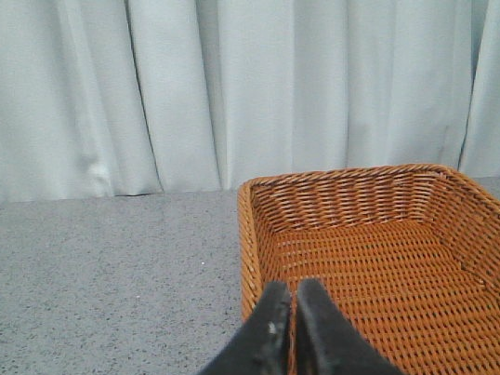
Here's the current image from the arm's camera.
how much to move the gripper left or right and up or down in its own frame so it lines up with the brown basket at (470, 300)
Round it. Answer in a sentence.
The in-plane displacement from the gripper axis to the brown basket at (470, 300) amounts to 15 cm right and 14 cm down.
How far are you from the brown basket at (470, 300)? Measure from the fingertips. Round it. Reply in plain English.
Straight-line range from the fingertips to the brown basket: 31 cm.
